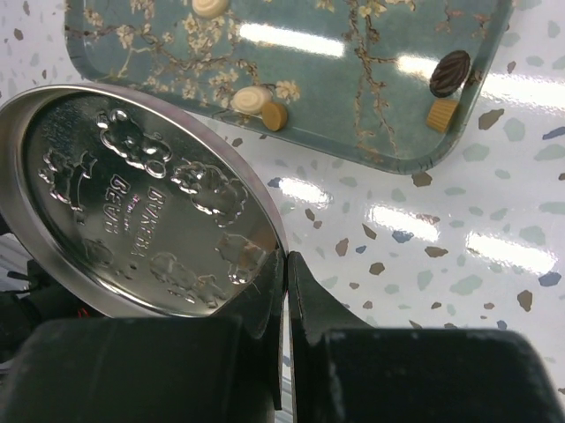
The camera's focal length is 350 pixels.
Suppose this photo were printed on window glass so it reads correctly from indoors. Seen from indoors, is the round tin lid near (134, 204) to the left or right of the chocolate near (452, 70)?
=> left
Cropping steadily from the left border, which object starts losing pixels first: the round tin lid near (134, 204) or the chocolate near (452, 70)?
=> the round tin lid
